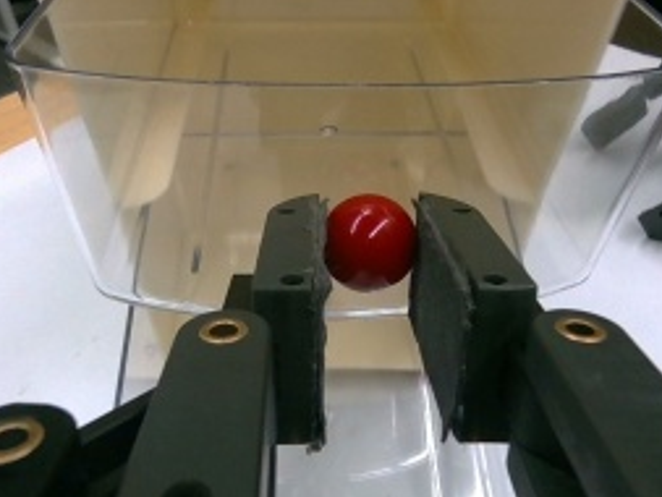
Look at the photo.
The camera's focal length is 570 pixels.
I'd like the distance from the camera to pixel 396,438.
0.22 metres.
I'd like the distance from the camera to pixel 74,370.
0.24 metres.
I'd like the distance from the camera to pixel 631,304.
0.28 metres.
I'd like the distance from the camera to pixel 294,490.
0.21 metres.
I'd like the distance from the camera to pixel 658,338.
0.26 metres.
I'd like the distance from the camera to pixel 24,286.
0.27 metres.
